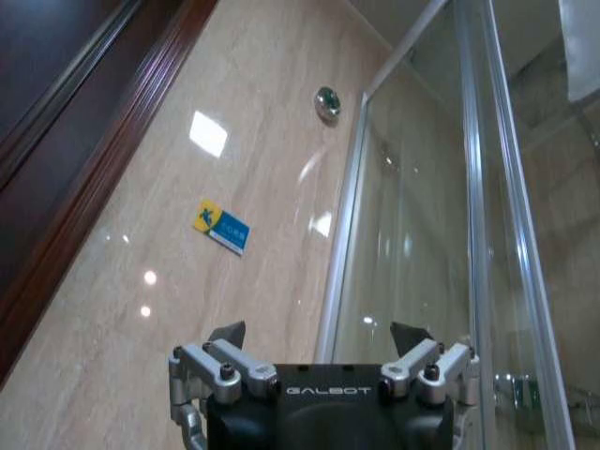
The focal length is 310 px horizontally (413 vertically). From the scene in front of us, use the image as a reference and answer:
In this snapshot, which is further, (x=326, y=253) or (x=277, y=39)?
(x=277, y=39)

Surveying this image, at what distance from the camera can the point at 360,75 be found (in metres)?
1.155

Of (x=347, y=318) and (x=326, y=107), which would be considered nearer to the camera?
(x=347, y=318)

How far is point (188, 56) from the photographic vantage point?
789mm

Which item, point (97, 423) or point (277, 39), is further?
point (277, 39)

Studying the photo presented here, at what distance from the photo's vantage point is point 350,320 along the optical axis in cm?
71.9

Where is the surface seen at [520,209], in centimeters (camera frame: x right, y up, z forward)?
(32.5, 2.1, 45.2)

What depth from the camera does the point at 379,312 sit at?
2.311 feet

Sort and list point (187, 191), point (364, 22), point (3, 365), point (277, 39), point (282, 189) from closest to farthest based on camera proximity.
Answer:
1. point (3, 365)
2. point (187, 191)
3. point (282, 189)
4. point (277, 39)
5. point (364, 22)

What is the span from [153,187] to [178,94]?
203 millimetres

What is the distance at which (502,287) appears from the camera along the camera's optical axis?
425mm

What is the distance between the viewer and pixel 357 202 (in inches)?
34.64

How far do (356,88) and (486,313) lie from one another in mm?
843

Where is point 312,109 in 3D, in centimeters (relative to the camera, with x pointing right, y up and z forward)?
(3.1, 28.4, 96.8)

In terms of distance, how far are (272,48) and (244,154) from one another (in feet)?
1.081

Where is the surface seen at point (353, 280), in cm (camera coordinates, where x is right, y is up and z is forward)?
(12.8, -9.9, 77.0)

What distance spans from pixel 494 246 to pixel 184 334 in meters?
0.559

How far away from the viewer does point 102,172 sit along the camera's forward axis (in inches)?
23.64

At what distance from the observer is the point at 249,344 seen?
0.658m

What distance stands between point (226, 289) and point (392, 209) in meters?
0.441

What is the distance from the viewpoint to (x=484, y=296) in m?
0.433

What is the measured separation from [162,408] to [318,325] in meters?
0.363

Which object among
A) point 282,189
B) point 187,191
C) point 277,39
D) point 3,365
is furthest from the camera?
point 277,39
